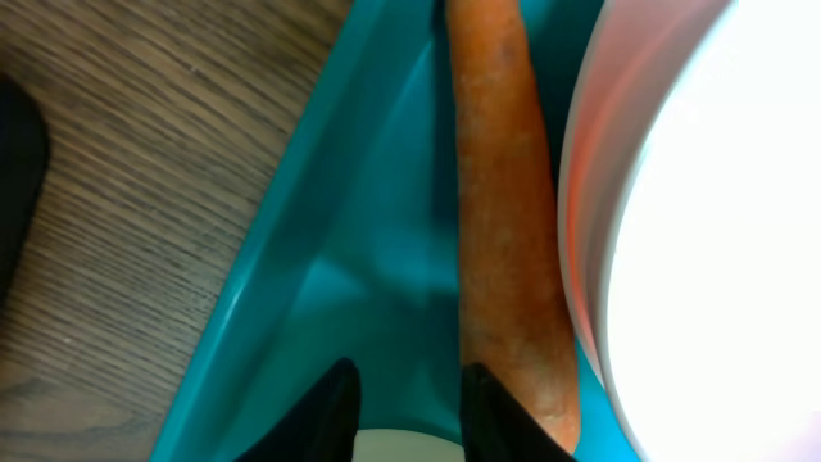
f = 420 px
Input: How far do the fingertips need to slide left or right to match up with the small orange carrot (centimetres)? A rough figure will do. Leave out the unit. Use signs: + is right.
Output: 2
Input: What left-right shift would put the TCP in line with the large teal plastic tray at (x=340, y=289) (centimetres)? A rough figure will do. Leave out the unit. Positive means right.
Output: -2
